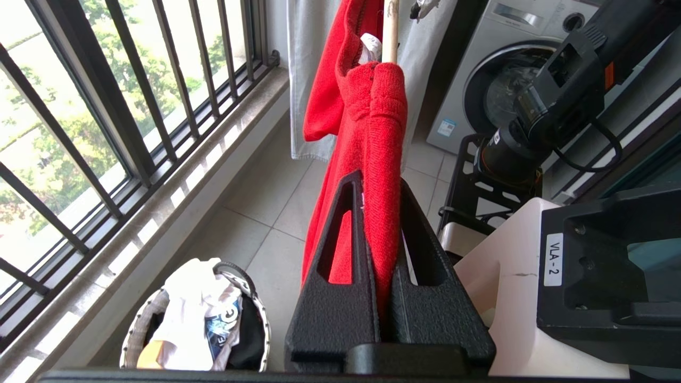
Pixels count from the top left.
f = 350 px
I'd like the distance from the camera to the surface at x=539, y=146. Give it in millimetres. about 525 millimetres
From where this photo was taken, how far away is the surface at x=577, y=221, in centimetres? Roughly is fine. about 24 centimetres
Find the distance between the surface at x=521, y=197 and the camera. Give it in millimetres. about 606 millimetres
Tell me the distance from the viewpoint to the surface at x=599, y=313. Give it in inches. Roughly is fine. about 8 inches
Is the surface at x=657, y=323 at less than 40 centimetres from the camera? yes
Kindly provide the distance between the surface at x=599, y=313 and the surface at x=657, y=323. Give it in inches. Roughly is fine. about 1 inch
